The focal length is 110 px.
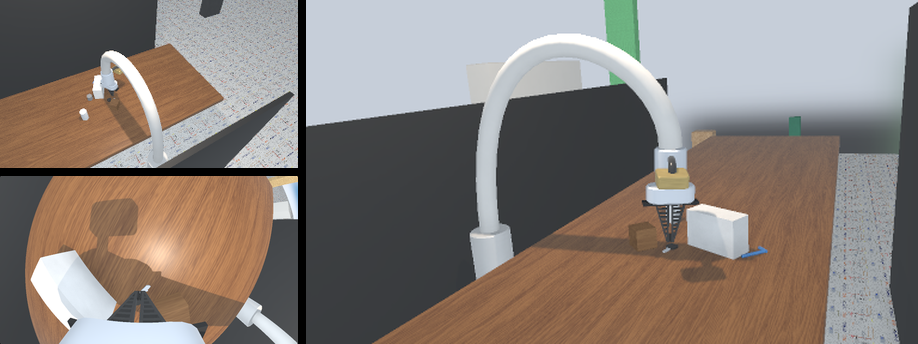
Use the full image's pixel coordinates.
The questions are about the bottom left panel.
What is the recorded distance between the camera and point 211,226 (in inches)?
5.95

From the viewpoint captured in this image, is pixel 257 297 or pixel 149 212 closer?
pixel 149 212

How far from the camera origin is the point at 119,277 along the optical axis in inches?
6.12

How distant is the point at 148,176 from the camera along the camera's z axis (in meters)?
0.130

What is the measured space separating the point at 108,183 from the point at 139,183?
0.049 meters

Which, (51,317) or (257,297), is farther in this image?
(257,297)

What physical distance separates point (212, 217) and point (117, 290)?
0.651 feet

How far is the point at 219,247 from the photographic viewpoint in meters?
0.159

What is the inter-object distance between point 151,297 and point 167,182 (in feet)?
0.609

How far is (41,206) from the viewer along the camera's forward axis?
0.386ft

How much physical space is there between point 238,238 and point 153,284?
7.54 inches

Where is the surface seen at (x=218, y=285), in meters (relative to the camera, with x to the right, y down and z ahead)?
(0.135, 0.048, 0.172)

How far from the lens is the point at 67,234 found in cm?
13.6

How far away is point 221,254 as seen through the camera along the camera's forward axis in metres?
0.161

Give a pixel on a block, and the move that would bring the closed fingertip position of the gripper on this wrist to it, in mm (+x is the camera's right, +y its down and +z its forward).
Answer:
(174, 308), offset (46, 21, -9)

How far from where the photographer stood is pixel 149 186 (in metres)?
0.133

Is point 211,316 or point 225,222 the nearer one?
point 225,222

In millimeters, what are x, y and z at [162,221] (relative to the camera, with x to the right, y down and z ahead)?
(19, -55, 145)
